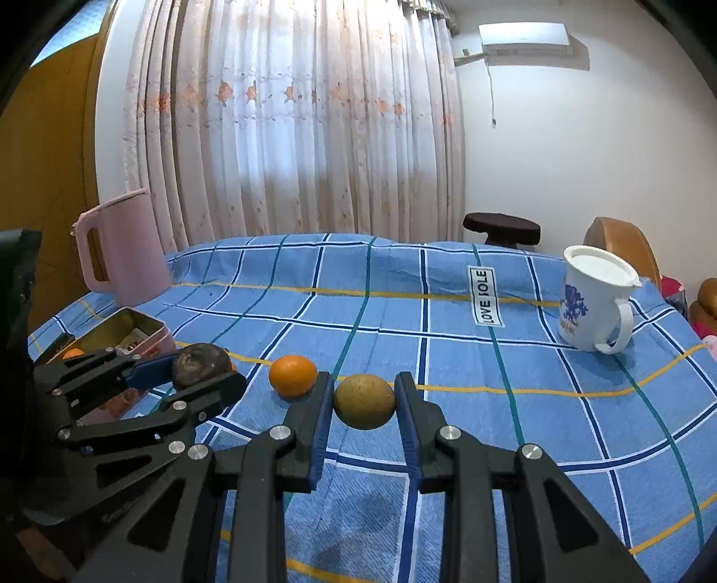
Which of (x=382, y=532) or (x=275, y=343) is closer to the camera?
(x=382, y=532)

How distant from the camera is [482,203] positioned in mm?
2180

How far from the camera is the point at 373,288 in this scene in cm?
37.1

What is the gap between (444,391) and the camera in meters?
0.212

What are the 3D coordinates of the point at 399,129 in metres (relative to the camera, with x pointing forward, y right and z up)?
(1.538, 0.256, 1.191)

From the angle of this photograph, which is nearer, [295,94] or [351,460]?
[351,460]

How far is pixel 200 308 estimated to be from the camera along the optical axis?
0.370m

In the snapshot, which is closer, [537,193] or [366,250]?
[366,250]

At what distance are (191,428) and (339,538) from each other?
99 mm

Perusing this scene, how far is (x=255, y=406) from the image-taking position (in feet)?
0.679

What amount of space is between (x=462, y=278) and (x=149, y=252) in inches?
21.49

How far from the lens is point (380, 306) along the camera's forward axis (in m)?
0.342

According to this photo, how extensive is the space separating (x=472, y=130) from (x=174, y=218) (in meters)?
2.368

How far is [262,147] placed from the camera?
105.3cm

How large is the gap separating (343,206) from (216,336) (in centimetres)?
123.8

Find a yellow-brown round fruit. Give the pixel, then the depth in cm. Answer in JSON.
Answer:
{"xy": [364, 402], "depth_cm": 10.7}

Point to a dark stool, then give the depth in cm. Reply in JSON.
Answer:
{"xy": [502, 226], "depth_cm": 167.0}

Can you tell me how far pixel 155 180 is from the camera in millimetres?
740

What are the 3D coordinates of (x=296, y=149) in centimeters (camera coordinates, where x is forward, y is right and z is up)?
(115.1, -31.5, 77.5)

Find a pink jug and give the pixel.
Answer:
(121, 255)
